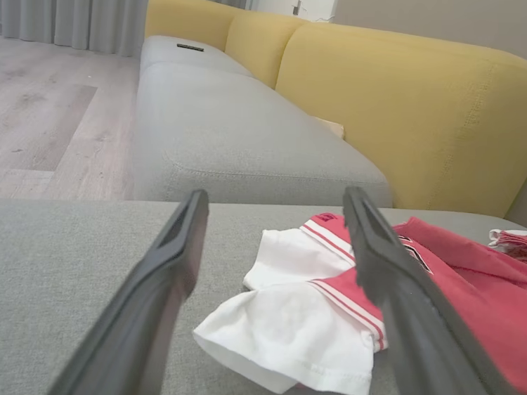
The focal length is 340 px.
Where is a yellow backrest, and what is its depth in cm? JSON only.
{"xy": [443, 105], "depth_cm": 78.0}
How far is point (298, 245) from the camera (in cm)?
33.9
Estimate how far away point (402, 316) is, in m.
0.069
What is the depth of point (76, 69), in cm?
247.3
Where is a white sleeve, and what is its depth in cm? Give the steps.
Position in the image: (277, 334)
Edges: (194, 331), (371, 343)
Size in the image = sqrt((371 - 194)^2 + (343 - 331)^2) = 177 px
Real size: about 12.4 cm
Depth = focal length * real size / size in the image = 340 * 12.4 / 177 = 23.8 cm
